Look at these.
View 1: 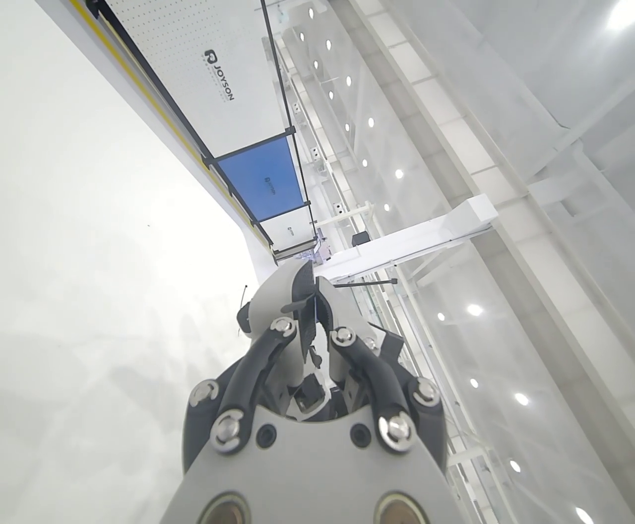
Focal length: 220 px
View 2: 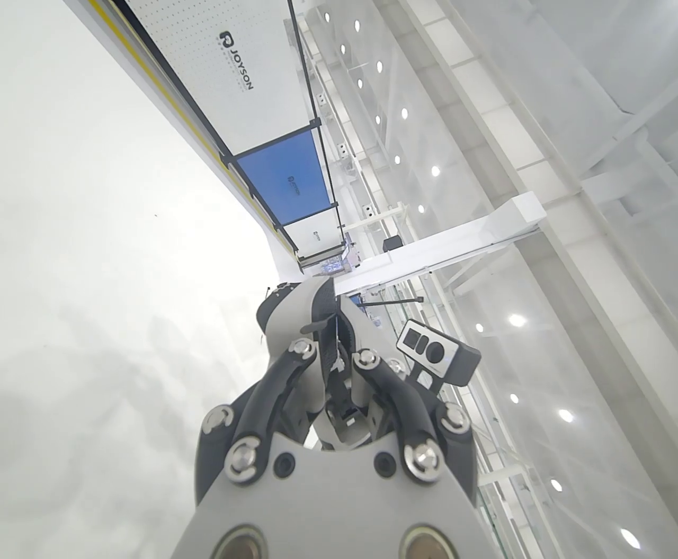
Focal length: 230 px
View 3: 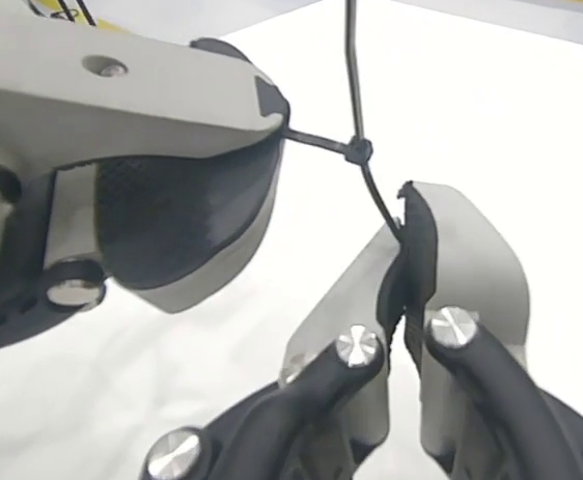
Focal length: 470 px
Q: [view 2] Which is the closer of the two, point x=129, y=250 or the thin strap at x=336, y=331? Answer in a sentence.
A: Of point x=129, y=250 and the thin strap at x=336, y=331, the shallower in depth is the thin strap at x=336, y=331.
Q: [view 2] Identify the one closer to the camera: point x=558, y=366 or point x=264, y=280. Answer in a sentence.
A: Of point x=558, y=366 and point x=264, y=280, the one in front from the camera's view is point x=264, y=280.
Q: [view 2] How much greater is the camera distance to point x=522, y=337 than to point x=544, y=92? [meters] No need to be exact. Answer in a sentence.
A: How much farther point x=522, y=337 is than point x=544, y=92 from the camera: 0.7 meters.
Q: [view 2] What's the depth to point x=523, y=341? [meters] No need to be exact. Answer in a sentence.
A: The distance from the camera to point x=523, y=341 is 3.4 meters.
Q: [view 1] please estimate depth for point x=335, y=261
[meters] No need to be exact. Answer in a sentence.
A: The estimated depth of point x=335, y=261 from the camera is 3.4 meters.
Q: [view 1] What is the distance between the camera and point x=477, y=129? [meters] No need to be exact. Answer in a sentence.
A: The distance between the camera and point x=477, y=129 comes out to 3.2 meters.
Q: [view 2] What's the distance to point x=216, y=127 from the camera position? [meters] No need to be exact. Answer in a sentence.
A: Relative to the camera, point x=216, y=127 sits at a depth of 1.6 meters.
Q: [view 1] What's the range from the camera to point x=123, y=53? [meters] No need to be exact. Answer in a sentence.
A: The range from the camera to point x=123, y=53 is 1.2 meters.
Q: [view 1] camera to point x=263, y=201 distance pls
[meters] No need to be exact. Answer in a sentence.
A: The camera is separated from point x=263, y=201 by 2.4 meters.
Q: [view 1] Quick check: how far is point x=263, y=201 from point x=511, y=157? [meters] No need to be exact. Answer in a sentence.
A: The distance separating point x=263, y=201 and point x=511, y=157 is roughly 3.2 meters.
